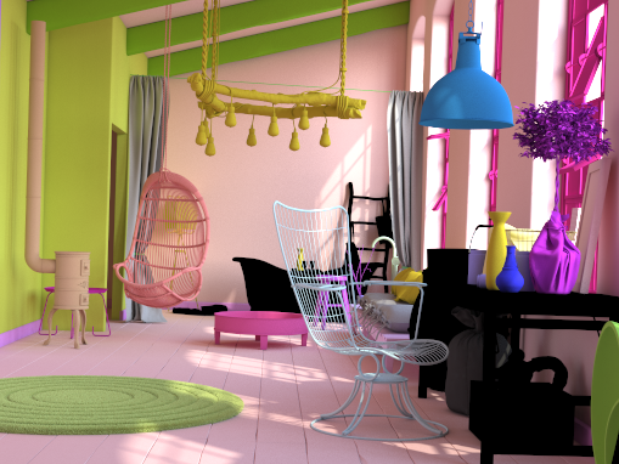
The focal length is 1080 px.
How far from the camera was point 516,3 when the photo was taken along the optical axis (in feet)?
25.3

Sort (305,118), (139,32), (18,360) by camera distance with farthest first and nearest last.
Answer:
1. (139,32)
2. (305,118)
3. (18,360)

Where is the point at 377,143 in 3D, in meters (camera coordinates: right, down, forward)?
(0.90, -1.16, 14.20)

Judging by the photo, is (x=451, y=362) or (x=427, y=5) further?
(x=427, y=5)

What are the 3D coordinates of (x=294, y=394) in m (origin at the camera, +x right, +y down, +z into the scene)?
(-0.10, 1.07, 7.06)

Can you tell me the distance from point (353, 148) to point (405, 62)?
52.2 inches

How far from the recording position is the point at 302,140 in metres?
14.2

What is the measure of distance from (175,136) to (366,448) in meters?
9.31

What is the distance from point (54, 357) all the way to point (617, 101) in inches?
201

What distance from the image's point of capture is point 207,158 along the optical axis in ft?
46.3

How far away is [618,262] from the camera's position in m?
5.20

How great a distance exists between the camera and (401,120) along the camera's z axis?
12382 millimetres

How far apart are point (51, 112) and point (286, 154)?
4.04 metres

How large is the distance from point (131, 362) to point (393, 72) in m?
7.01

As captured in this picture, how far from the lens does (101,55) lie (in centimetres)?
1084

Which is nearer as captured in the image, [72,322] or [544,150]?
[544,150]

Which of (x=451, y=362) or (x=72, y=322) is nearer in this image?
(x=451, y=362)

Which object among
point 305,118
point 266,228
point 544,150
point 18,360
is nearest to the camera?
point 544,150

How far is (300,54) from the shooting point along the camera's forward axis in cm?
1416

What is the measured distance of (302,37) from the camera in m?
14.0

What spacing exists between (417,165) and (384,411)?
6.14 meters

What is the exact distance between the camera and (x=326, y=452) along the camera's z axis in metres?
5.20

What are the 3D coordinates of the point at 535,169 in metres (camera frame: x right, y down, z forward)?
(1.48, -0.41, 7.05)
